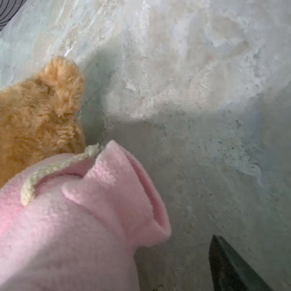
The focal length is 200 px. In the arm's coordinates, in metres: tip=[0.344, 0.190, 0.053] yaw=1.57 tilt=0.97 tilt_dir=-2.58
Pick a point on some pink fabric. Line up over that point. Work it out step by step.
Pink fabric: at (45, 251)
Where the gripper would land: (183, 234)
Error right in the picture ≈ -0.017 m
Error up in the picture ≈ 0.002 m
Picture right, in the arm's axes = (cos(yaw), sin(yaw)) = (cos(1.57), sin(1.57)) = (0.001, 1.000)
Picture up, in the arm's axes = (-sin(yaw), cos(yaw)) = (-1.000, 0.001)
Move = error right · picture right + error up · picture up = -0.017 · (0.001, 1.000) + 0.002 · (-1.000, 0.001) = (-0.002, -0.017) m
New position = tip + move = (0.344, 0.190) + (-0.002, -0.017) = (0.342, 0.173) m
Length of the move = √((-0.002)² + (-0.017)²) = 0.017 m
Lined up already (within 0.02 m)? 0.017 < 0.02, so yes
